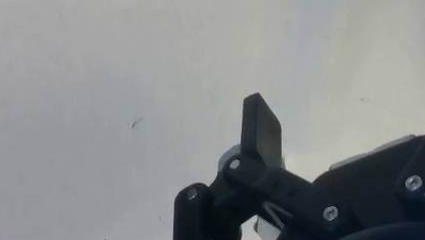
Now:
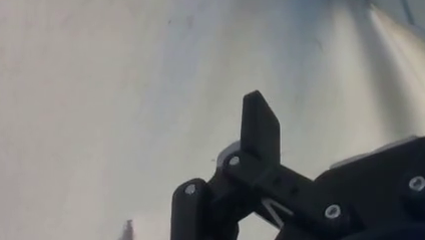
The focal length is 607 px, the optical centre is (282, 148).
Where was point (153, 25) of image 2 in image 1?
out of view
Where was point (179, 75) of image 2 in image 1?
[318, 12]
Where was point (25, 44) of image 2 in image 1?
out of view
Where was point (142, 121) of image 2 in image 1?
[285, 61]
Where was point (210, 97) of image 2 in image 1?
[352, 34]
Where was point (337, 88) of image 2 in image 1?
out of view
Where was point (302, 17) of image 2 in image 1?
out of view
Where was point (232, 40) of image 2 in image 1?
out of view
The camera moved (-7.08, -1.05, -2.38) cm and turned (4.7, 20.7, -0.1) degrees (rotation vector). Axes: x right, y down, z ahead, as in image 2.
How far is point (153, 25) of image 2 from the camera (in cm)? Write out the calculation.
In image 1: out of view, so can't triangulate
Depth ≈ 52.0 cm
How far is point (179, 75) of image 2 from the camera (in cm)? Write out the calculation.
In image 1: (318, 12)
Lens distortion: small
Without the rotation = (318, 12) rotated by (-4.7, -20.7, 0.1) degrees = (94, 59)
Disparity in x = 94 − 179 = -85 px
Pixels from centre = 94 − 282 = -188 px
Depth = (focal length × move right − pixels from centre × move ahead) / disparity = (607 × (-7.08) − (-188) × (-2.38)) / (-85) = (-4297.56 − 447.44) / (-85) = -4745 / (-85) = 55.8 cm
